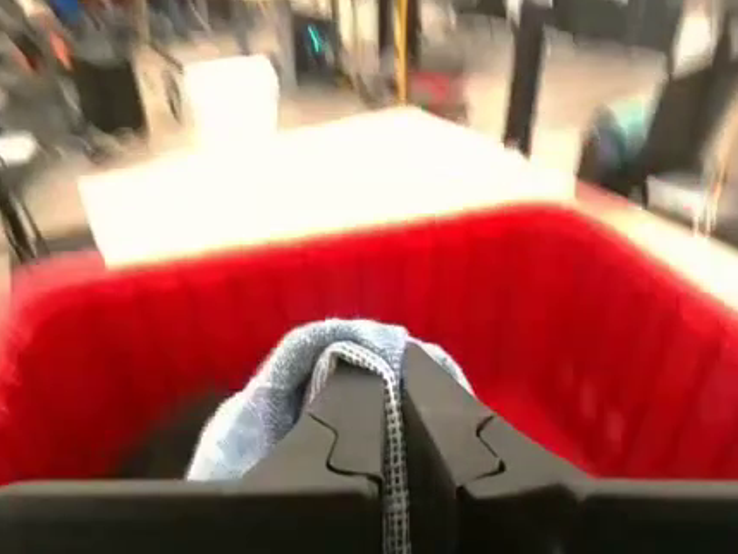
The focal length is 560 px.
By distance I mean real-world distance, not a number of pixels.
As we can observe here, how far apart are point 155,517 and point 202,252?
36.2 cm

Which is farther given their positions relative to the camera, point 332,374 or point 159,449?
point 159,449

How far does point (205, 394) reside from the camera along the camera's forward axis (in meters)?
0.420

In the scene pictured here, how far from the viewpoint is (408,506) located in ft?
0.274

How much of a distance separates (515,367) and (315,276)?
0.219 meters

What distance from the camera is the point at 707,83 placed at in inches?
78.14

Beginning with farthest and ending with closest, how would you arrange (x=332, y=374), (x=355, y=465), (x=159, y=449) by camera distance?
(x=159, y=449)
(x=332, y=374)
(x=355, y=465)

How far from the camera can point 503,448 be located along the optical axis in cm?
6.6

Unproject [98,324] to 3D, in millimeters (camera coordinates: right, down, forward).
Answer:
(-182, 32, 358)

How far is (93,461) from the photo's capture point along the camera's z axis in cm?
36.4

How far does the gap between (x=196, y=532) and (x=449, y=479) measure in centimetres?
3.6

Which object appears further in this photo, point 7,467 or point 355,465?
point 7,467

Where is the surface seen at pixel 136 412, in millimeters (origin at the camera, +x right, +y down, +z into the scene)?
(-173, 101, 400)

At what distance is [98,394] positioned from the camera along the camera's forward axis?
14.57 inches

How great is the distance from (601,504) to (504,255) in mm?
449

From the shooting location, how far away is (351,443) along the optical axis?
65 millimetres

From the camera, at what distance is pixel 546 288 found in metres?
0.481

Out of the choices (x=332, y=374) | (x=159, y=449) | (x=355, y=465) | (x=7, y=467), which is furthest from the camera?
(x=159, y=449)

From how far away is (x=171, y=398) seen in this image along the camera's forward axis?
410mm

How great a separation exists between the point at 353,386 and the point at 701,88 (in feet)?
7.650

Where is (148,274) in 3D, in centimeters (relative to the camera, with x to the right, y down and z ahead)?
(-14.8, -0.2, 36.1)

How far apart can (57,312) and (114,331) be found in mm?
40

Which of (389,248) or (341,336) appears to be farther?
(389,248)
